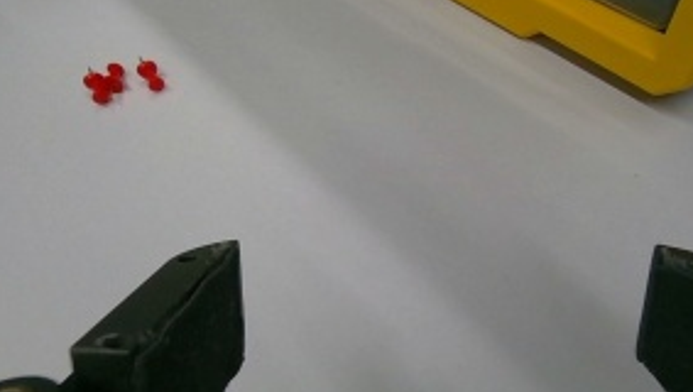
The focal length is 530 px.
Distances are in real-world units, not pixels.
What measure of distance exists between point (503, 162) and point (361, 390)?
0.103m

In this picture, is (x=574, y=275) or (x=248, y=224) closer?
(x=574, y=275)

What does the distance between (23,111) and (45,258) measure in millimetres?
92

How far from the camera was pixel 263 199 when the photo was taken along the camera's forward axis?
0.209 m

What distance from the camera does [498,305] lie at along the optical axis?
0.169 metres

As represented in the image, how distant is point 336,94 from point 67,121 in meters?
0.122

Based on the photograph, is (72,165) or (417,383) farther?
(72,165)

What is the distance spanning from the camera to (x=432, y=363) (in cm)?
16.0

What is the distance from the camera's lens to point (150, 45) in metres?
0.281

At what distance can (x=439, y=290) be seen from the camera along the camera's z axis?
0.573 ft

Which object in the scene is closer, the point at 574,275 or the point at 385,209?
the point at 574,275

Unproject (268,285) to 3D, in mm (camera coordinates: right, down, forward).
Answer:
(-27, 31, 185)

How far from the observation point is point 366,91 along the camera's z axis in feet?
0.787

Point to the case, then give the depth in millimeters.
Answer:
[630,3], 207 millimeters

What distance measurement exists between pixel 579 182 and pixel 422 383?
0.098 meters

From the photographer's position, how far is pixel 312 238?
19.4 centimetres

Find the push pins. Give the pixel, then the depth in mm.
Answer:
(118,79), 260 mm

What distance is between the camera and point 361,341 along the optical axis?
0.167 meters

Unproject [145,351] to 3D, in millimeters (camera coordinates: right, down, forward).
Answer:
(-24, 19, 65)
